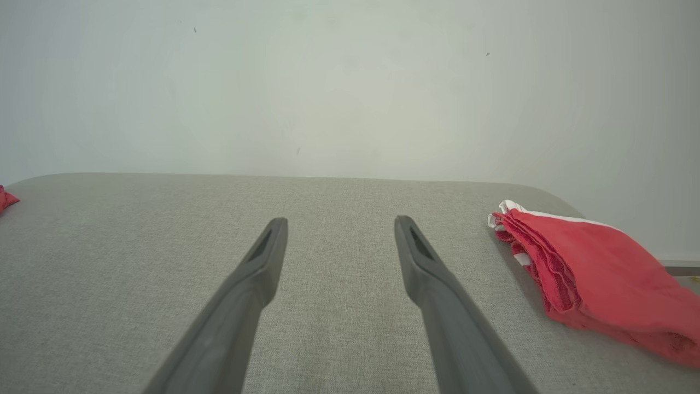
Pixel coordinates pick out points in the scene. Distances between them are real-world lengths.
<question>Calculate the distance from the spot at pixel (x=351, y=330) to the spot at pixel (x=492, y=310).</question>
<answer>approximately 122 millimeters</answer>
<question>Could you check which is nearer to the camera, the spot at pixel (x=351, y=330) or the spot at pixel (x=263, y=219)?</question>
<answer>the spot at pixel (x=351, y=330)</answer>
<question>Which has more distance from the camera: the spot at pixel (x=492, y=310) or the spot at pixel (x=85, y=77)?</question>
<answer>the spot at pixel (x=85, y=77)</answer>
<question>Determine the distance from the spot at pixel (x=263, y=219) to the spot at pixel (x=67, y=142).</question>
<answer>approximately 720 millimeters</answer>
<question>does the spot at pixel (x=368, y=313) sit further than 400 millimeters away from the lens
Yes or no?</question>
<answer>no</answer>
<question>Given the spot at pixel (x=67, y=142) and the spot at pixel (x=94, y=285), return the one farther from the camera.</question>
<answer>the spot at pixel (x=67, y=142)</answer>
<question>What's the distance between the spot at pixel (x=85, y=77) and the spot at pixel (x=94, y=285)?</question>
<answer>approximately 613 millimeters</answer>
